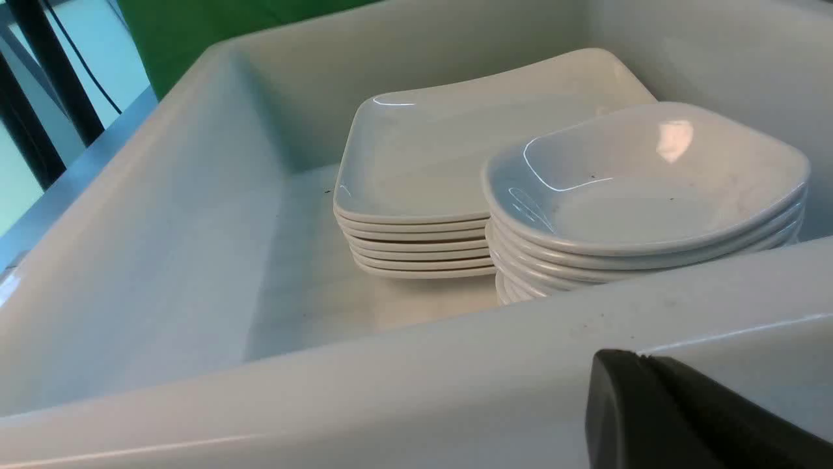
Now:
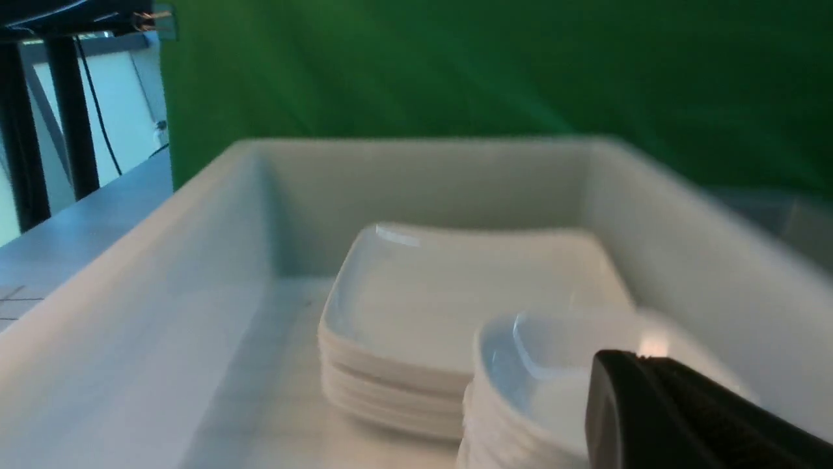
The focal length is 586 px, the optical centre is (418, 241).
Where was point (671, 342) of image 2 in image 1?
[697, 127]
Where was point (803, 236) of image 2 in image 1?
out of view
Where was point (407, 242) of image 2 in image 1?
[407, 105]
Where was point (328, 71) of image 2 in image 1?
out of view
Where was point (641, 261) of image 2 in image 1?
[655, 60]
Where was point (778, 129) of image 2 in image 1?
out of view
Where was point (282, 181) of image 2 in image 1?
[267, 75]
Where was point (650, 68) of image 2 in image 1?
out of view
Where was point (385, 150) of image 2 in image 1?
[362, 13]
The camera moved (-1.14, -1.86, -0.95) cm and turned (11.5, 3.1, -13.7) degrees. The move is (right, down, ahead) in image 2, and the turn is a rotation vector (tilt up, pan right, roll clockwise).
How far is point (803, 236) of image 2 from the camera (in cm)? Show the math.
Match in image 1: out of view, so can't triangulate
Estimated depth ≈ 63.4 cm
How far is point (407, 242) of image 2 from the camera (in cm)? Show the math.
Match in image 1: (407, 105)
Lens distortion: small
With the camera's turn undone = (407, 105) rotated by (-11.5, -3.1, 13.7) degrees = (394, 221)
Parallax in y = 221 - 242 = -21 px
Pixels from centre = 221 - 241 = -20 px
Depth = (focal length * move down - pixels from centre * move ahead) / parallax = (586 * (-1.86) - (-20) * (-0.95)) / (-21) = (-1089.96 - 19) / (-21) = -1108.96 / (-21) = 52.8 cm
